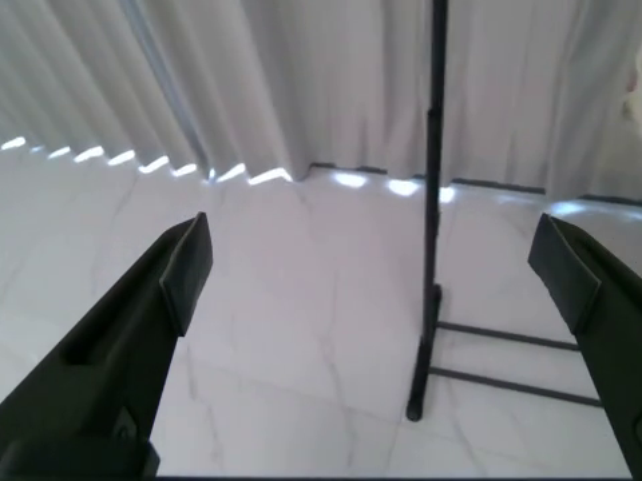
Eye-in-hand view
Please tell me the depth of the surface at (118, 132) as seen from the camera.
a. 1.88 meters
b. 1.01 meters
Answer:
a.
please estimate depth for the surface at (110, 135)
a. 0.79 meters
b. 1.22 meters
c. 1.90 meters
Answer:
c.
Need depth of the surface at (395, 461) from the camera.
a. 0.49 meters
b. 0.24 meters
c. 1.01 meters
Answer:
c.
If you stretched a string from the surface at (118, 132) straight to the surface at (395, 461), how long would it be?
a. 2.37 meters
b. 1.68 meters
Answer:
b.
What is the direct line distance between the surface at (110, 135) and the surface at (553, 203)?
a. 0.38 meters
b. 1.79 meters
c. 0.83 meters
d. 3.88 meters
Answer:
b.
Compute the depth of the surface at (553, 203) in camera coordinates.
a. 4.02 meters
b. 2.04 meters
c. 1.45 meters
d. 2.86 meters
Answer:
c.
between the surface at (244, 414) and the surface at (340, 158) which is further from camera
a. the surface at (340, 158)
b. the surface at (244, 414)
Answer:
a.
